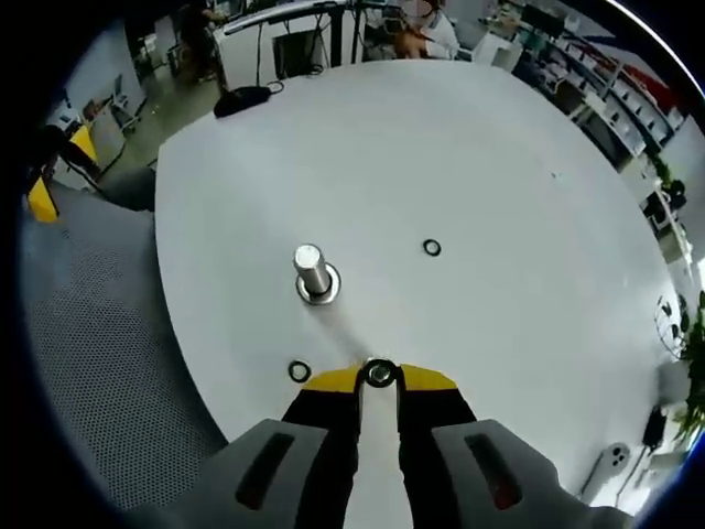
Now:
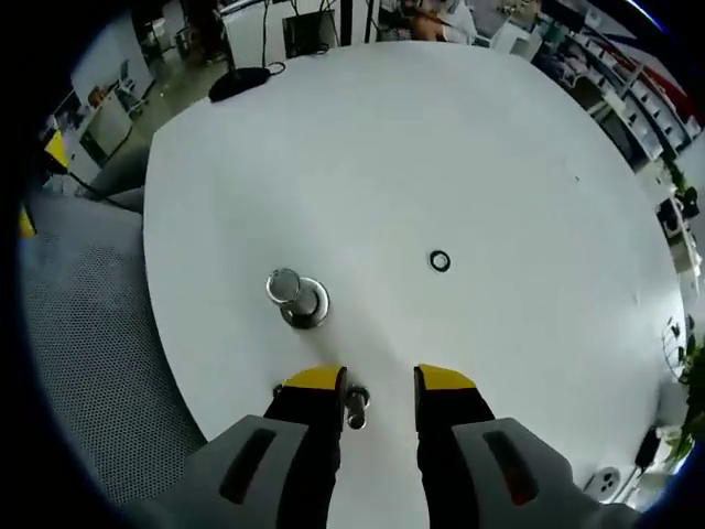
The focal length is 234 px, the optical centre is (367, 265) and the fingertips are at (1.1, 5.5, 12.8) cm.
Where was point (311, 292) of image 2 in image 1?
[325, 269]
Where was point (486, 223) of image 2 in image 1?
[470, 216]
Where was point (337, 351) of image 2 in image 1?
[347, 325]
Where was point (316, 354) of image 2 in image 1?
[329, 330]
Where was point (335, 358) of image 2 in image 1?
[345, 332]
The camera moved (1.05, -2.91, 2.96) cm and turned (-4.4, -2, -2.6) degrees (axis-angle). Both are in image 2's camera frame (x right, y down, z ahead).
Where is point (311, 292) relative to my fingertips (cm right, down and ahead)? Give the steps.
Same point in image 1: (325, 269)
Lens distortion: small
With the camera's turn undone = (325, 269) rotated by (4.4, 2, 2.6) degrees = (334, 249)
Parallax in y = 249 − 292 = -43 px
Pixels from centre = 249 − 265 = -16 px
Depth = (focal length × move down − pixels from centre × move ahead) / parallax = (234 × (-2.91) − (-16) × 2.96) / (-43) = (-680.94 − (-47.36)) / (-43) = -633.58 / (-43) = 14.7 cm
Right of the camera ≈ -3.7 cm
Down from the camera ≈ 1.8 cm
From the fingertips = (right, down, depth) − fingertips = (-3.7, 1.8, 14.7) − (1.1, 5.5, 12.8) = (-4.8, -3.7, 1.9) cm
Between the fingers? no
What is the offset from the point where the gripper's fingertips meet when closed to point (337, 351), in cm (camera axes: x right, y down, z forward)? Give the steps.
Same point in image 1: (347, 325)
Lens distortion: small
With the camera's turn undone = (347, 325) rotated by (4.4, 2, 2.6) degrees = (353, 305)
Parallax in y = 305 − 351 = -46 px
Pixels from centre = 305 − 265 = 40 px
Depth = (focal length × move down − pixels from centre × move ahead) / parallax = (234 × (-2.91) − 40 × 2.96) / (-46) = (-680.94 − 118.4) / (-46) = -799.34 / (-46) = 17.4 cm
Right of the camera ≈ -2.4 cm
Down from the camera ≈ 6.7 cm
From the fingertips = (right, down, depth) − fingertips = (-2.4, 6.7, 17.4) − (1.1, 5.5, 12.8) = (-3.5, 1.2, 4.6) cm
Between the fingers? no
